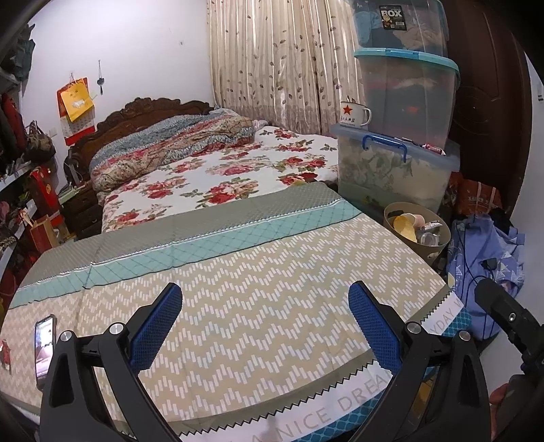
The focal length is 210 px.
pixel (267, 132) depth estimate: 159.9 cm
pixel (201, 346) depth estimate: 24.8 cm
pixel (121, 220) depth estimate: 71.9 cm
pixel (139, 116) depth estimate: 167.2 cm
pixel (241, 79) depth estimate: 169.7 cm
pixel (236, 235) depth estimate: 46.7 cm
